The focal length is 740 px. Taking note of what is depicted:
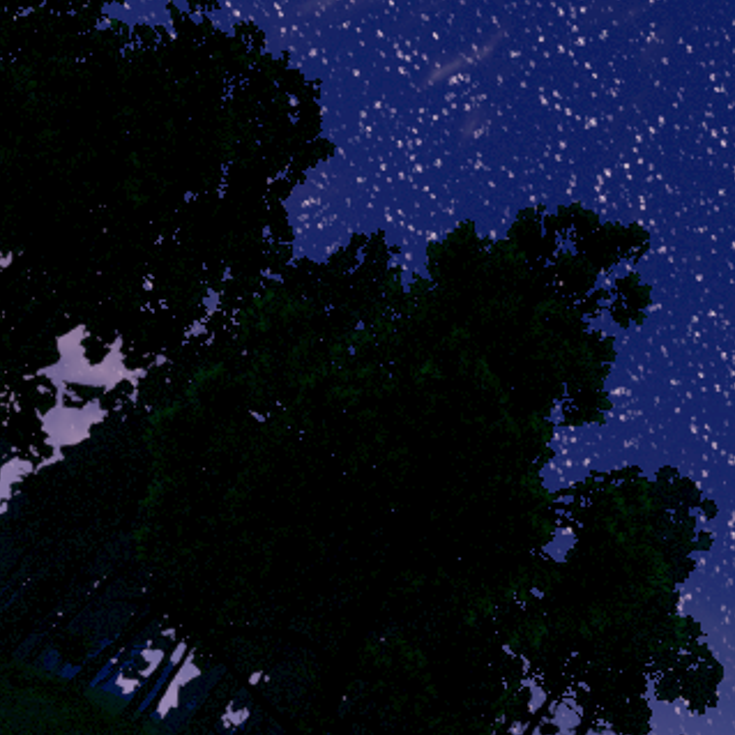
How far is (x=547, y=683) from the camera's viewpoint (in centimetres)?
4713

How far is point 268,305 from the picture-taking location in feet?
36.1

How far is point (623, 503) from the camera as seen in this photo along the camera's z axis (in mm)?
10120

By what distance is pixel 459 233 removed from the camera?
1509cm

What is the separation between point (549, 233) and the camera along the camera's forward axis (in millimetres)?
18501

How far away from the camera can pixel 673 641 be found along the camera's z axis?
35.8 ft

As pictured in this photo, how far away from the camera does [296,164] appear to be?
146 feet

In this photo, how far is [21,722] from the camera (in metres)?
24.7
